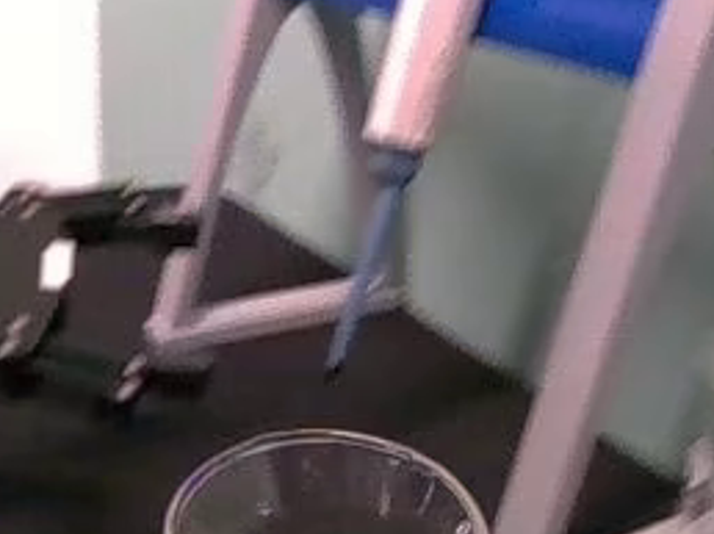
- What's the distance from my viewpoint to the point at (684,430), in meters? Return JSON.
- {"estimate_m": 0.523}
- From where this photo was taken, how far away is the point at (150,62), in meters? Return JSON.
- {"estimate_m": 0.994}
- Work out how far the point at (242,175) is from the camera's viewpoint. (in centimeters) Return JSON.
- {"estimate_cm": 85.9}
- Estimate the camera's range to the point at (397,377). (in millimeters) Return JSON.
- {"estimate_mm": 599}
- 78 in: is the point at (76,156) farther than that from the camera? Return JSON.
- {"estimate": false}
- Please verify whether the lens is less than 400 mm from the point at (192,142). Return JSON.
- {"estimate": false}
